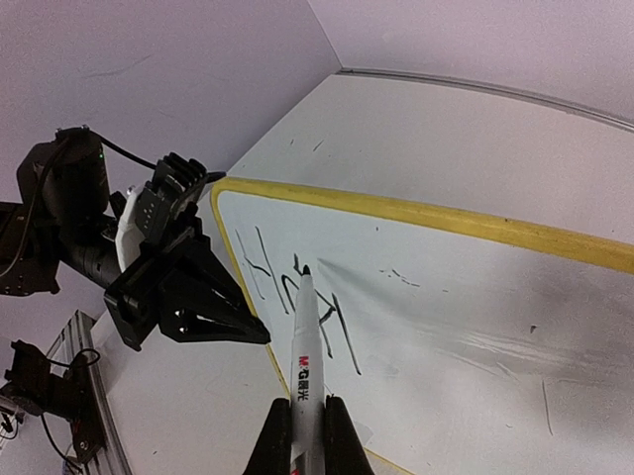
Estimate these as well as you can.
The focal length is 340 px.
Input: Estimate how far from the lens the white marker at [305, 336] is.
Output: 0.113 meters.
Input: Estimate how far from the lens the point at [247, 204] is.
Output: 0.162 meters.
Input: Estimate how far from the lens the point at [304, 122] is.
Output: 0.587 meters.
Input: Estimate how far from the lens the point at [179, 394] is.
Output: 0.366 meters.
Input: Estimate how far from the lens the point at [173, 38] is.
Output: 0.475 meters.
